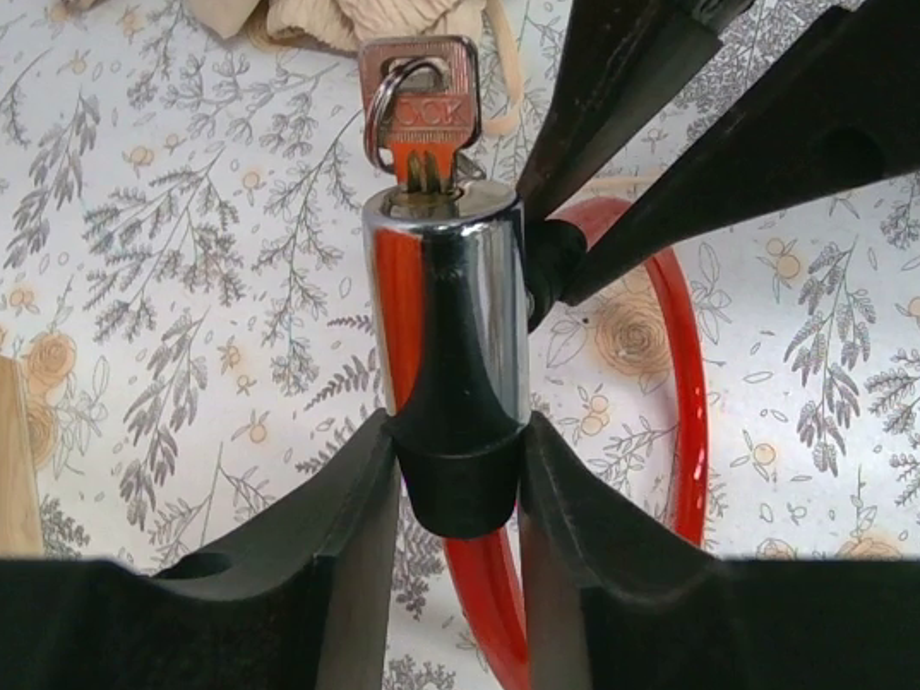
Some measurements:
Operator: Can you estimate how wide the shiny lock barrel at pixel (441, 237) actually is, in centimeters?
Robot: 2.3 centimeters
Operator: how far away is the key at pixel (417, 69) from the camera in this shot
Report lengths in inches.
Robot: 4.4 inches
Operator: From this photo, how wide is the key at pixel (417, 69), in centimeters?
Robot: 1.7 centimeters
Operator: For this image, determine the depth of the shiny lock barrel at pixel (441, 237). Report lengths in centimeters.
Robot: 10.8 centimeters
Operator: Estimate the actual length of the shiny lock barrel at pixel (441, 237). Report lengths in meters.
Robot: 0.059 meters
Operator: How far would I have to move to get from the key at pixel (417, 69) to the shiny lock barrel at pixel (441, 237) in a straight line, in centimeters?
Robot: 2.7 centimeters
